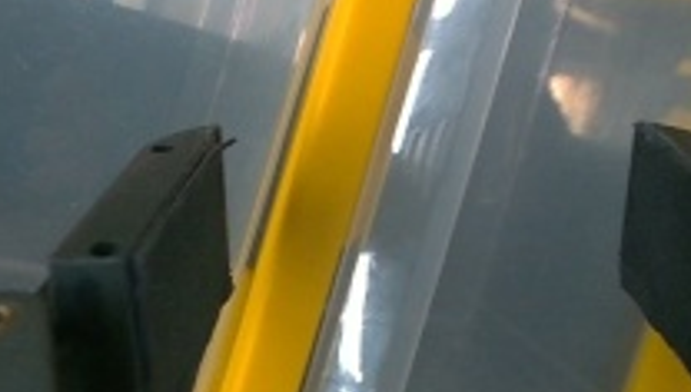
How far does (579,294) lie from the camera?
15.5cm

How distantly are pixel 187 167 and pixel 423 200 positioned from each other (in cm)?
5.0

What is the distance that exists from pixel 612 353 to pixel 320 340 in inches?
2.87

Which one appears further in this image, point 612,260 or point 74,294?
point 612,260

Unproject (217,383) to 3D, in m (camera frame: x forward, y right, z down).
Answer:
(0.127, -0.022, 0.032)

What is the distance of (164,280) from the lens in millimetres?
74

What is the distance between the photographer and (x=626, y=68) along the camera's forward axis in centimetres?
14.4

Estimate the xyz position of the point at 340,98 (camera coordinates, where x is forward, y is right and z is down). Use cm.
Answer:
(11.6, -0.1, -1.6)

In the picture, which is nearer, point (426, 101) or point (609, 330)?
point (426, 101)

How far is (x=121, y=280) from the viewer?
67mm

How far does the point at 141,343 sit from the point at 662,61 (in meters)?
0.12

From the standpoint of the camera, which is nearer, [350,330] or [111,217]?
[111,217]

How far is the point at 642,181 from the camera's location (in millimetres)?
103

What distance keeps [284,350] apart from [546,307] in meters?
0.06

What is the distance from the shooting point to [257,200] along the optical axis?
125 mm

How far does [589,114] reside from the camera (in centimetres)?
14.4

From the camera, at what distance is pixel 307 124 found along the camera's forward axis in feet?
0.39
